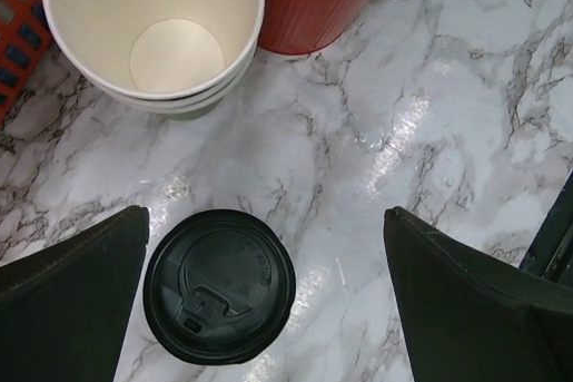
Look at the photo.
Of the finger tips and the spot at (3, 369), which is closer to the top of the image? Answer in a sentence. The finger tips are nearer the top of the image than the spot at (3, 369).
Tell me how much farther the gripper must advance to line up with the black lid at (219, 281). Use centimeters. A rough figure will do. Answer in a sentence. Along the gripper's pointing direction, the black lid at (219, 281) lies ahead of the fingertips by 4 cm.
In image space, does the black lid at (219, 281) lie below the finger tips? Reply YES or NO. YES.
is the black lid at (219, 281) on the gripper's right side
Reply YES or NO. NO
